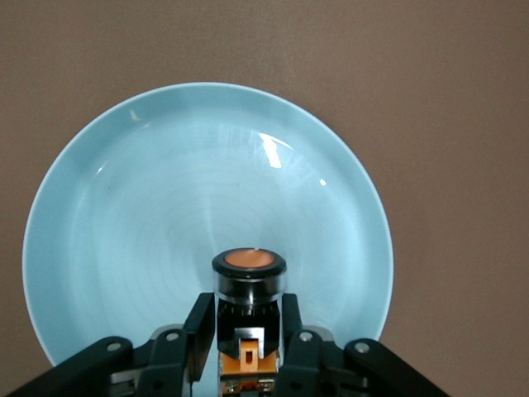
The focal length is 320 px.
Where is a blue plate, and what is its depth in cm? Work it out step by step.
Pixel: (190, 173)
Edges: (26, 229), (382, 207)
Span in the image = √((382 − 26)² + (229 − 207)²) = 357 px
True span ≈ 17.6 cm
Distance = focal length × true span / span in the image = 320 × 17.6 / 357 = 15.8 cm
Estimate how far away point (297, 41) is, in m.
0.174
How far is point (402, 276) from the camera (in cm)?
18.1
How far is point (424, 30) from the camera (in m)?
0.175
